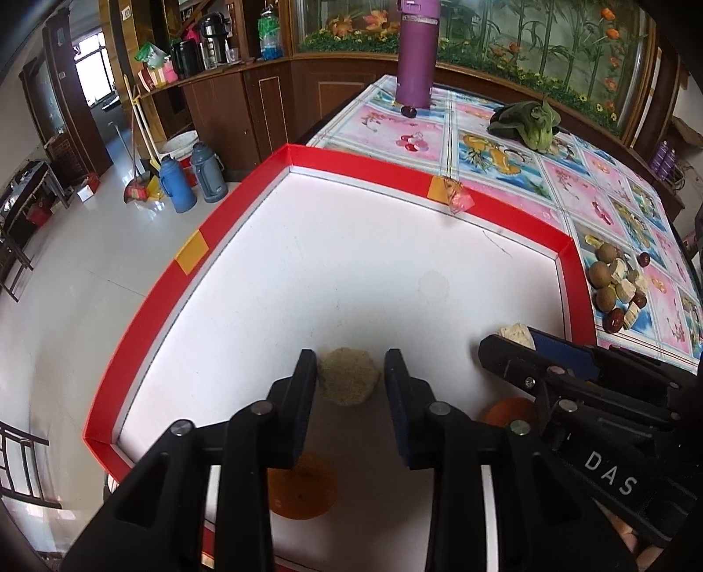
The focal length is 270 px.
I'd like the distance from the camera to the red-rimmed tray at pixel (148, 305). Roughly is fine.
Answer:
0.12 meters.
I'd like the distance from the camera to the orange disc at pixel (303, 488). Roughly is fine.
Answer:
0.08 meters.
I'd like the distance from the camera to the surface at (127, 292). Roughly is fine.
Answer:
1.07 meters.
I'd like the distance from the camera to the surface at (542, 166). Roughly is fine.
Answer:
0.29 meters.
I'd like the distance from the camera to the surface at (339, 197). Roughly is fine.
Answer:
0.21 meters.
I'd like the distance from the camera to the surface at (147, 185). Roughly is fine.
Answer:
1.46 meters.
